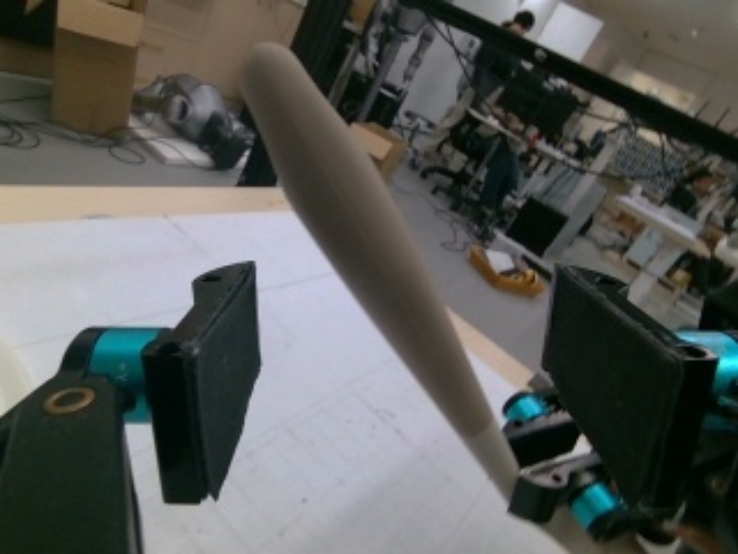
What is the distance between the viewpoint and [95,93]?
1.963 metres

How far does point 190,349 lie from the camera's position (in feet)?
0.223

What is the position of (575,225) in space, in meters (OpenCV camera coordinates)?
(1.458, -0.368, 3.574)

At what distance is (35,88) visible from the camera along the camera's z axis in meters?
2.183

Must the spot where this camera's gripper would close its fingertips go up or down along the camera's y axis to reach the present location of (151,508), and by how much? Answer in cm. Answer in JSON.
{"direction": "down", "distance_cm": 10.9}

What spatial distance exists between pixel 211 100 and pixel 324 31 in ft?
4.120

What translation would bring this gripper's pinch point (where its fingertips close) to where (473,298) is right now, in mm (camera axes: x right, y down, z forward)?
(516, 102, 2406)

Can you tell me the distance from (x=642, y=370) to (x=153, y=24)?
118.31 inches

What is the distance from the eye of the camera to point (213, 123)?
2355 millimetres

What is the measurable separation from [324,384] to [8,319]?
0.216 meters

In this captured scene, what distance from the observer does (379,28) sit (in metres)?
3.505

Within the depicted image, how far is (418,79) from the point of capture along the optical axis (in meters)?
3.924

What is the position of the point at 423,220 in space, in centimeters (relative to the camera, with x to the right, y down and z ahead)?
(34.9, -36.6, 326.1)

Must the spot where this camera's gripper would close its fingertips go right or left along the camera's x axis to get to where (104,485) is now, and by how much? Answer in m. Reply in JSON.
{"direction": "left", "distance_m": 0.033}

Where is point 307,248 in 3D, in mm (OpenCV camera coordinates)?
(-72, -34, 585)

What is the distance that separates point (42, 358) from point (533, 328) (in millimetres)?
2469

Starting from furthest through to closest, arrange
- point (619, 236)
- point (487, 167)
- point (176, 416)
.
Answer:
point (619, 236), point (487, 167), point (176, 416)

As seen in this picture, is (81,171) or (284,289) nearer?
(284,289)

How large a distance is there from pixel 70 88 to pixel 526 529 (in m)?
2.218

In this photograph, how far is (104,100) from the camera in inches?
78.61

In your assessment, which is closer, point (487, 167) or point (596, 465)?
point (596, 465)

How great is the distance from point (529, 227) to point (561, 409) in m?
3.476

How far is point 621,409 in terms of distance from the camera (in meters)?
0.081

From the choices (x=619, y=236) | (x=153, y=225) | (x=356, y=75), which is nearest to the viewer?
(x=153, y=225)

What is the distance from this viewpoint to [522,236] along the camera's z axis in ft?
11.625

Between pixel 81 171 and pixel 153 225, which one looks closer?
pixel 153 225

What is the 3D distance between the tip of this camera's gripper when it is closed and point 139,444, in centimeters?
22.6
